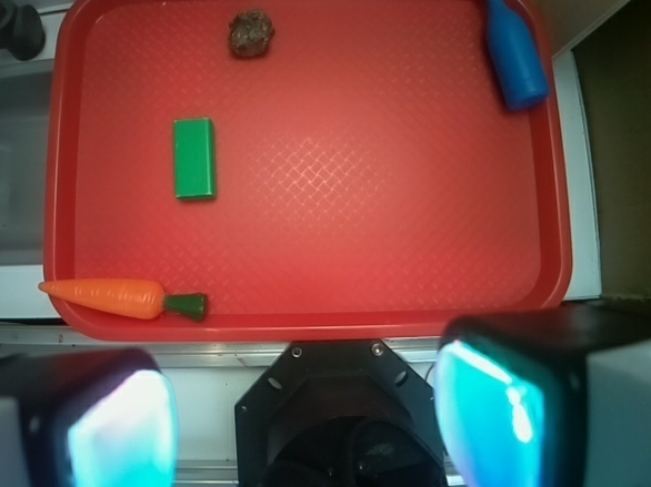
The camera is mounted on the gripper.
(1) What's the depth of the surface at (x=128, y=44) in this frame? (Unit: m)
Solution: 0.284 m
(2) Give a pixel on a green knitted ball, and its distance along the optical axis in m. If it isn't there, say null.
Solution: null
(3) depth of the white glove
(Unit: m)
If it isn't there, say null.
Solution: null
